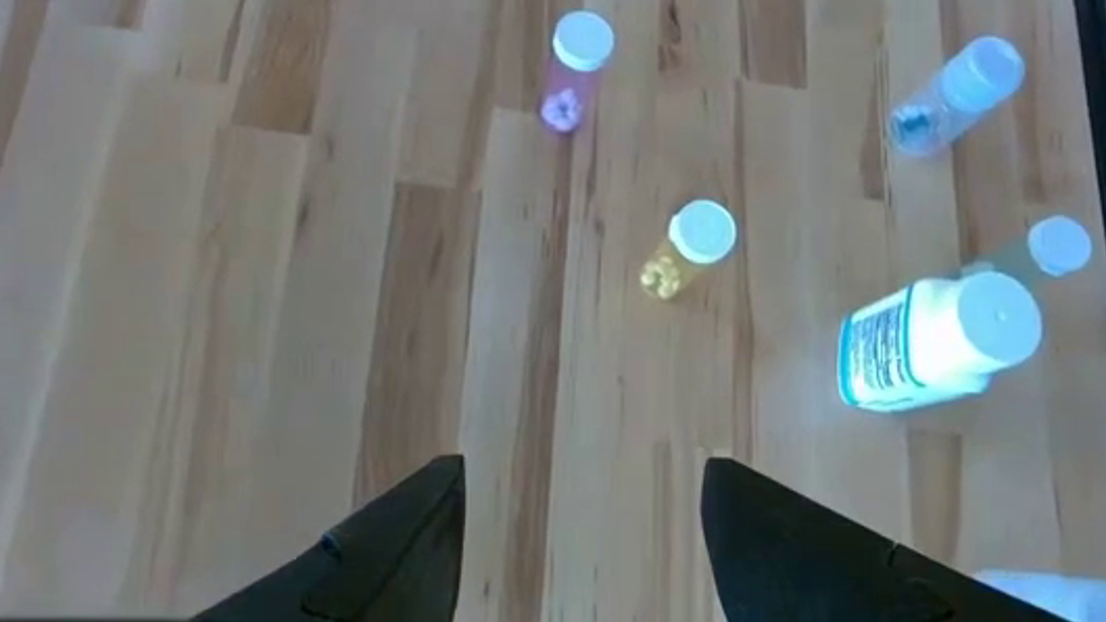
<question>Does the small white-capped bottle at <977, 82> lie within pixel columns 0 to width / 2?</question>
<answer>no</answer>
<question>After turning the image a quarter turn clockwise, would the small white-capped bottle at <977, 82> sit above or below the pink bottle at <583, 34>?</question>
<answer>below</answer>
